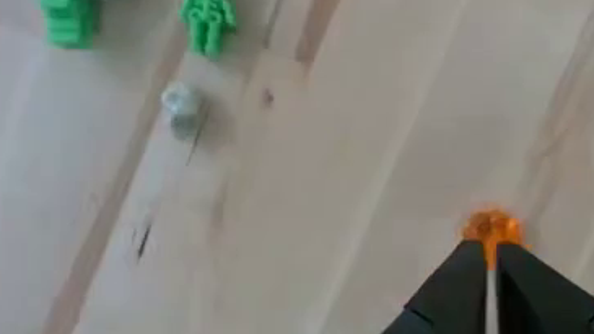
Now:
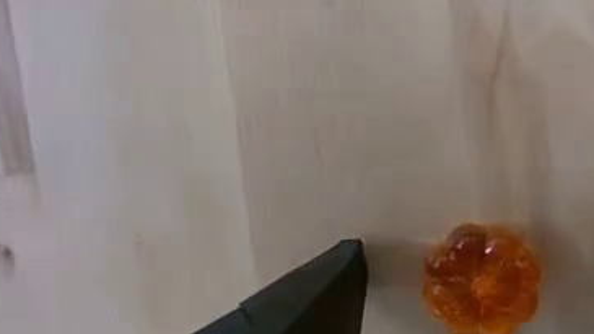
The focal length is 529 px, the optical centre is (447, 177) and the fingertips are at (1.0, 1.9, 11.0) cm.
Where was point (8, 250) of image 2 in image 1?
[272, 97]
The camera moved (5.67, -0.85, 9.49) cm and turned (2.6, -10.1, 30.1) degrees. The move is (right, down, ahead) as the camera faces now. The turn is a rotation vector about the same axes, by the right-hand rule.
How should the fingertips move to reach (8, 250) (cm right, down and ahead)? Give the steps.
Same point in image 1: (272, 97)
Lens distortion: small
With the camera's turn undone = (272, 97) rotated by (-2.6, 10.1, -30.1) degrees = (358, 194)
Shift in x = 358 - 8 = 350 px
Pixels from centre = 358 - 447 = -89 px
Depth = (focal length · move right - pixels from centre · move ahead) / shift = (529 · 5.67 - (-89) · 9.49) / 350 = (2999.43 - (-844.61)) / 350 = 3844.04 / 350 = 11.0 cm
Right of the camera ≈ -9.3 cm
Down from the camera ≈ 1.5 cm
From the fingertips = (right, down, depth) - fingertips = (-9.3, 1.5, 11.0) - (1.0, 1.9, 11.0) = (-10.3, -0.4, 0.0) cm
Between the fingers? no
